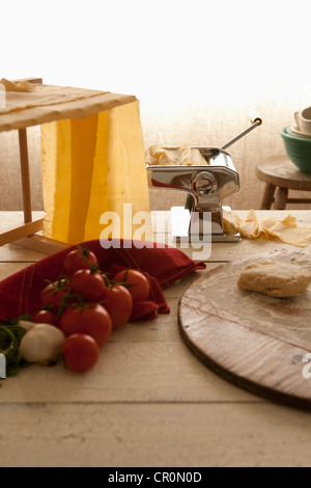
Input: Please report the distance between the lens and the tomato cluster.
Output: The distance from the camera to the tomato cluster is 1.21 m.
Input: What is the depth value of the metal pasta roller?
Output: The distance from the camera to the metal pasta roller is 1.57 m.
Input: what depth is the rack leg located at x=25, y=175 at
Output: The estimated depth of the rack leg located at x=25, y=175 from the camera is 1.59 m.
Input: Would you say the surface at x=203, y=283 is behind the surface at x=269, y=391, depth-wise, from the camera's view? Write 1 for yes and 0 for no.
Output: 1
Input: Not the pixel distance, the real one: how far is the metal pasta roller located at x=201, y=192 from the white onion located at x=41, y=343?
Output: distance from the metal pasta roller located at x=201, y=192 to the white onion located at x=41, y=343 is roughly 0.50 m
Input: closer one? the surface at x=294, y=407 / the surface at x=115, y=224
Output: Depth-wise, of the surface at x=294, y=407 and the surface at x=115, y=224, the nearer is the surface at x=294, y=407.
